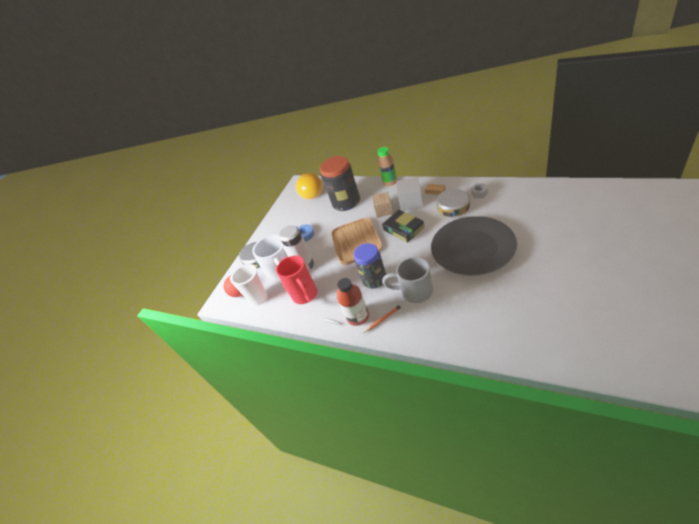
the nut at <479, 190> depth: 1131 mm
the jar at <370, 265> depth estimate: 927 mm
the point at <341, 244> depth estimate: 1121 mm
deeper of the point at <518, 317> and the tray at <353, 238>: the tray at <353, 238>
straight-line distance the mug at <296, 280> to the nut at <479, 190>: 564 mm
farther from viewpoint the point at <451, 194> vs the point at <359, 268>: the point at <451, 194>
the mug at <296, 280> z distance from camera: 952 mm
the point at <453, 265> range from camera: 963 mm
